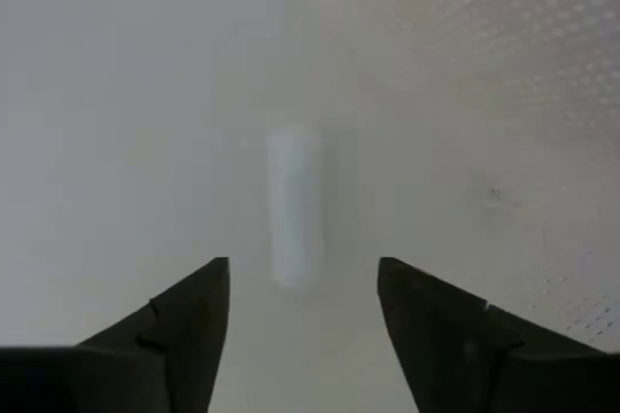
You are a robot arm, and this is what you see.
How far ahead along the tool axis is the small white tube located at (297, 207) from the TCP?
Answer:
About 9.5 cm
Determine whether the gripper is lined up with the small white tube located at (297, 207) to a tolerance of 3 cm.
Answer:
Yes
